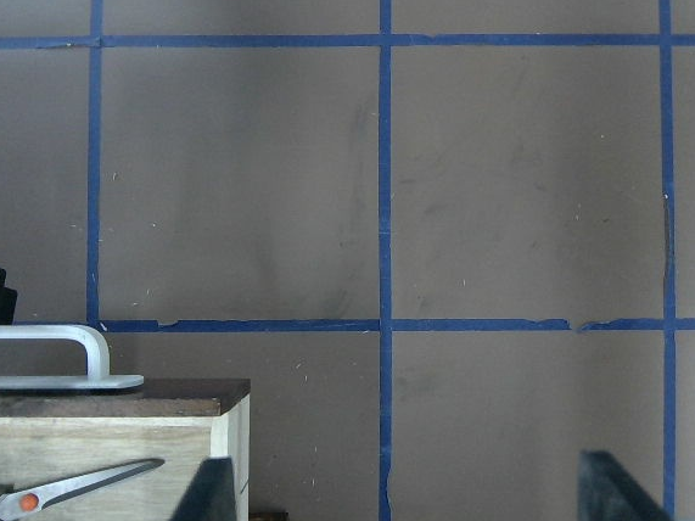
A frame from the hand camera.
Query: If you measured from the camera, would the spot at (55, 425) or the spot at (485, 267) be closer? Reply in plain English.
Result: The nearer one is the spot at (55, 425).
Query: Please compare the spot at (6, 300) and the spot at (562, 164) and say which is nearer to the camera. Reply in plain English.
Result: The spot at (6, 300) is closest.
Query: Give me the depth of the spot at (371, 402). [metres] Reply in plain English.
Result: 0.472 m, roughly.
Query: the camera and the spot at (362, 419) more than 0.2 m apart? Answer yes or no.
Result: Yes
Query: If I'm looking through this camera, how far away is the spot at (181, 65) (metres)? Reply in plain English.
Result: Approximately 0.476 m.
